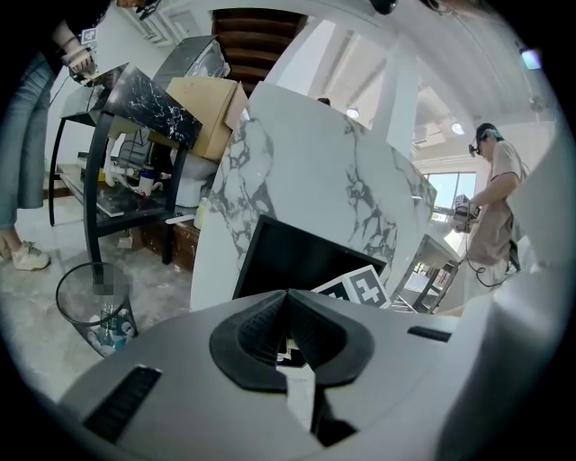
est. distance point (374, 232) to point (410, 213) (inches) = 4.0
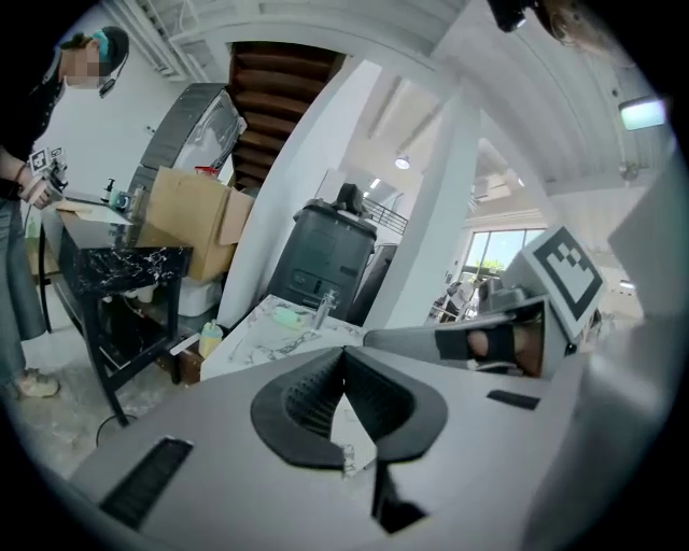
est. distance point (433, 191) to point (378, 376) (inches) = 37.3
